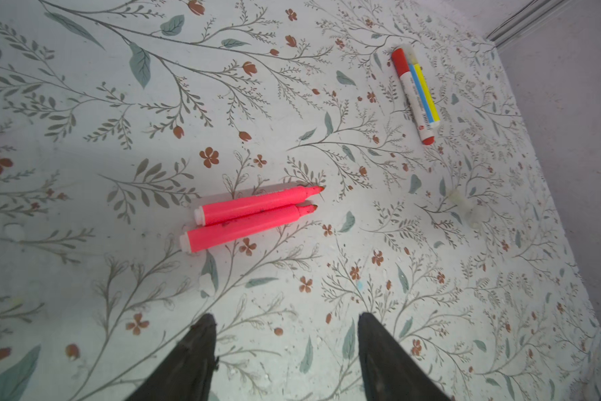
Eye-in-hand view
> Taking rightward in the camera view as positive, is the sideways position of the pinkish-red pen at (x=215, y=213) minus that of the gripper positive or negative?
Negative.
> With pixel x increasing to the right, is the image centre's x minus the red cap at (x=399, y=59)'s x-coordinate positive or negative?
Negative.
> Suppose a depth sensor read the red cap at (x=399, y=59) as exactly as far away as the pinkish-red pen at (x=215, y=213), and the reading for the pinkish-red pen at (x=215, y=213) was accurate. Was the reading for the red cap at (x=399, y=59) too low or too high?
Too low.
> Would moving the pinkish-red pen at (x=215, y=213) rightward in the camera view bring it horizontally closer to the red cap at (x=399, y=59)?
Yes.
